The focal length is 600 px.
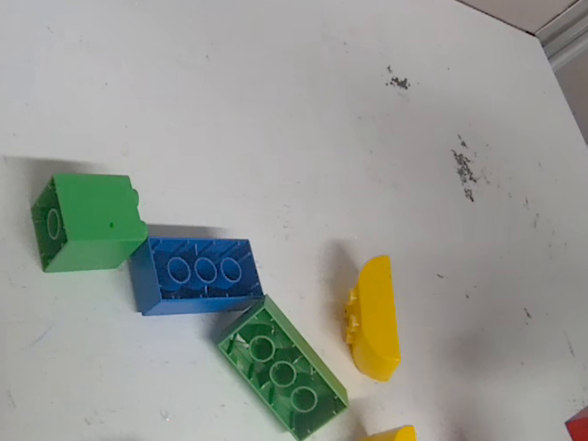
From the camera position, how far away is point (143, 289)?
277 mm

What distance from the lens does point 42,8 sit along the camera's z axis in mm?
327

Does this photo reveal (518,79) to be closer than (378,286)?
No

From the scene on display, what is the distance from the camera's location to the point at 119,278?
0.929 ft

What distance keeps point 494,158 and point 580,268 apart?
129 millimetres

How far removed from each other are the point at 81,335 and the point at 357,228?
22.4 centimetres

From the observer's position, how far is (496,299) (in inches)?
20.08

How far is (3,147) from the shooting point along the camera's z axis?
271 mm

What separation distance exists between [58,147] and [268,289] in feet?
0.453

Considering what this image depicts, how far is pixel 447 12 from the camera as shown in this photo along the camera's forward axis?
0.701m

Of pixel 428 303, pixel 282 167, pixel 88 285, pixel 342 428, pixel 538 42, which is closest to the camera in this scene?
pixel 88 285

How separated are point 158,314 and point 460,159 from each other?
366 millimetres

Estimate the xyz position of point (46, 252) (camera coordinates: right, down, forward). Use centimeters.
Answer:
(-11.2, 1.3, 25.5)

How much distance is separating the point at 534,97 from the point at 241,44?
43.2cm

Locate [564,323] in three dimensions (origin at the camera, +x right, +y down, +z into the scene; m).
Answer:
(0.222, 0.086, 0.564)

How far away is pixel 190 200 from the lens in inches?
13.29

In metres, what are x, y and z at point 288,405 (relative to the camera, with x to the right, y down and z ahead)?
(-0.005, 0.090, 0.307)

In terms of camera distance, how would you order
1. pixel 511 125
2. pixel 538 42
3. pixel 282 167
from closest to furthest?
1. pixel 282 167
2. pixel 511 125
3. pixel 538 42

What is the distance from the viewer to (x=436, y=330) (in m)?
0.439

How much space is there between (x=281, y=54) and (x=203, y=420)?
275 millimetres

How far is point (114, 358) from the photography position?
26.3cm

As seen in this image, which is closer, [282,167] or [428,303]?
[282,167]

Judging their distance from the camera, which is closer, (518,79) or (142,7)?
(142,7)
